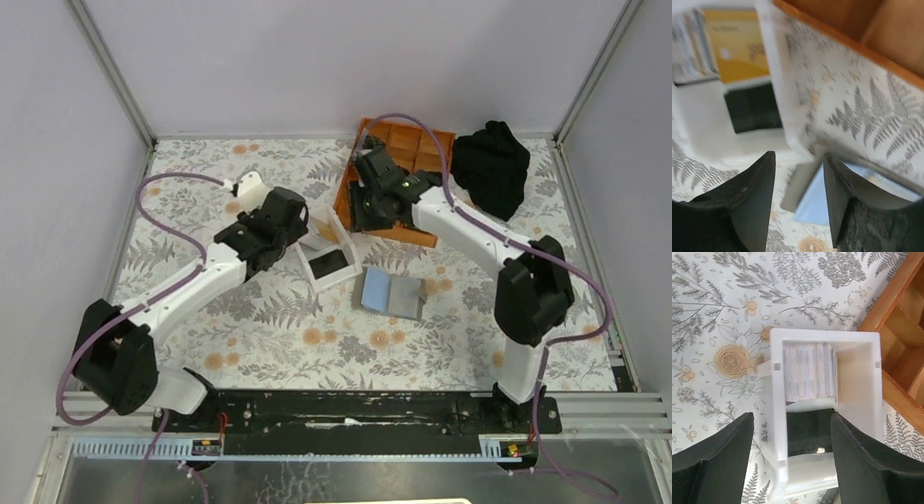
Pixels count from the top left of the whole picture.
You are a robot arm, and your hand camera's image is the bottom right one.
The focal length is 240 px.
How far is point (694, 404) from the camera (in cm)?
26.5
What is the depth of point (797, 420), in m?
0.30
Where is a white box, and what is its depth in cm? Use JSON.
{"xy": [859, 391], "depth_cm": 27.7}
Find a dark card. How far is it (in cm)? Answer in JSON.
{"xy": [809, 435], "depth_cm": 30.6}
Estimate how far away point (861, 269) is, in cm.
34.1
